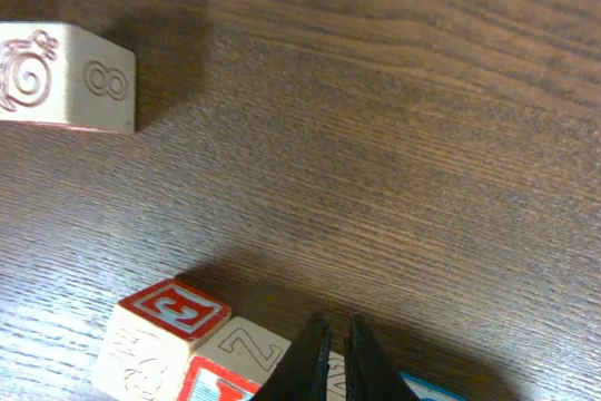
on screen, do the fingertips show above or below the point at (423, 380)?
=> above
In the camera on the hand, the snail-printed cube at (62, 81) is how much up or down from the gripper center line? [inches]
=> 2.3 up
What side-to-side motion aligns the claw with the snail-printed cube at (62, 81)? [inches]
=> 3.3 left
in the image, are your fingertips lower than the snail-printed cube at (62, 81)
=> yes
